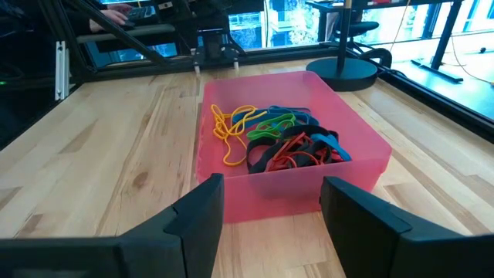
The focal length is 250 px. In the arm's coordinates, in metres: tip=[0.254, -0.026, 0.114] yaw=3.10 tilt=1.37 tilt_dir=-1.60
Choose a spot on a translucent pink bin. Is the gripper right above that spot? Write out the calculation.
Translucent pink bin: at (279, 193)
Where the gripper would land: below the picture
Error right in the picture ≈ 0.007 m
Error up in the picture ≈ 0.086 m
Picture right, in the arm's axes = (cos(yaw), sin(yaw)) = (cos(3.10), sin(3.10)) = (-0.999, 0.042)
Picture up, in the arm's axes = (-sin(yaw), cos(yaw)) = (-0.042, -0.999)
Move = error right × picture right + error up × picture up = 0.007 × (-0.999, 0.042) + 0.086 × (-0.042, -0.999) = (-0.011, -0.086) m
New position = tip + move = (0.254, -0.026) + (-0.011, -0.086) = (0.243, -0.112) m
Length of the move = √((-0.011)² + (-0.086)²) = 0.087 m
Lined up (within 0.02 m)? 0.087 ≥ 0.02, so no
